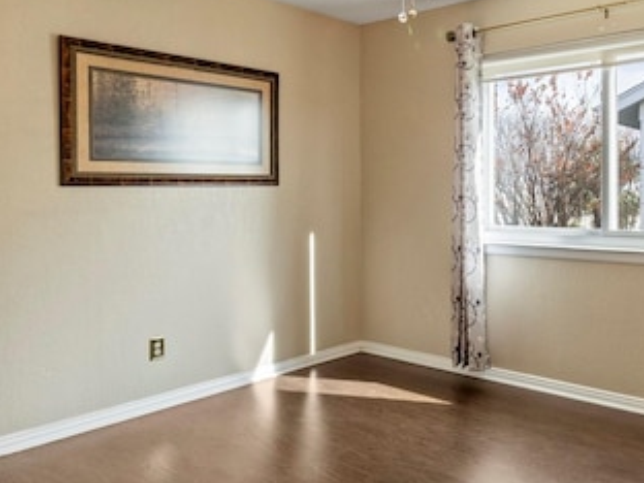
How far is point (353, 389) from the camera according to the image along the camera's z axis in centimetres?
403

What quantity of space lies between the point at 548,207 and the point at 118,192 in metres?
2.48

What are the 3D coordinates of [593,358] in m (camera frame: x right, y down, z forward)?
(1.57, 0.68, 3.48)

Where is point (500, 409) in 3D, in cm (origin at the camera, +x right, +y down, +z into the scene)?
(101, 95, 348)

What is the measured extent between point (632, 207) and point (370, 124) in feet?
6.88

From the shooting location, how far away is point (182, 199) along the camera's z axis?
3.99 metres

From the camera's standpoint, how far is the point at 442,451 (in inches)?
118

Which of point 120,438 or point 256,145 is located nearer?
point 120,438

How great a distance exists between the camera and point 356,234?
4881mm

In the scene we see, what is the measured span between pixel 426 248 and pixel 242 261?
4.02ft

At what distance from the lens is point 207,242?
13.5ft

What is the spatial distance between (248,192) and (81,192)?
1.01m

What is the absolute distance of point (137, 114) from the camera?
376 cm

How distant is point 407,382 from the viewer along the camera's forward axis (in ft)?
13.4

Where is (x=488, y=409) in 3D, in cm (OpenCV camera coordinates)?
(94, 95, 350)

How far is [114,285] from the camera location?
3.77m

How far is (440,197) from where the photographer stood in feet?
14.1

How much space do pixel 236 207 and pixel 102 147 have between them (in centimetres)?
88

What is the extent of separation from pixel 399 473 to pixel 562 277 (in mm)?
1573

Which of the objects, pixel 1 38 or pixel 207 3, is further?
pixel 207 3

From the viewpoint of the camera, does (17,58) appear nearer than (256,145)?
Yes
